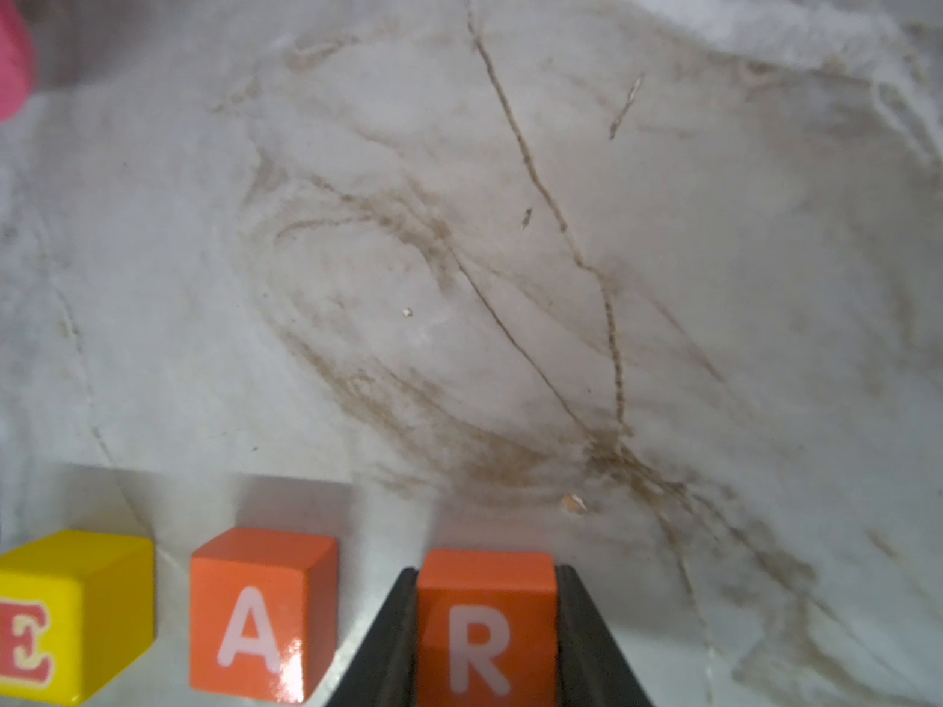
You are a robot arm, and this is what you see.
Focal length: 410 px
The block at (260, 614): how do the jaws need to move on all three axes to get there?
5.2 cm left, 0.1 cm down and 0.5 cm back, gripper frame.

